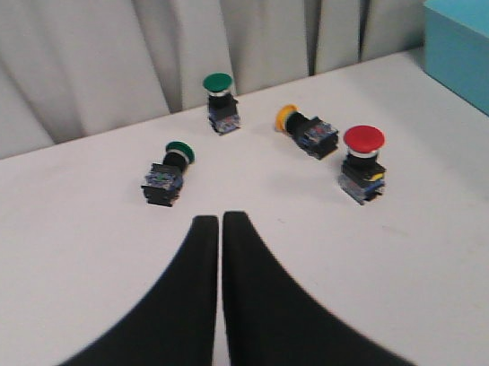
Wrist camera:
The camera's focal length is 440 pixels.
Q: What width must the gripper clear to close on the red button located at [363, 139]?
A. 3.6in B. 2.3in C. 1.5in
A: C.
Q: What's the length of the vector from the turquoise box located at [456, 54] to the red button located at [363, 139]?
A. 9.0in B. 6.0in
A: A.
Q: Where along the depth axis is the turquoise box located at [456, 54], counting from the camera?
A. 21.8in B. 15.1in C. 10.5in
A: A.
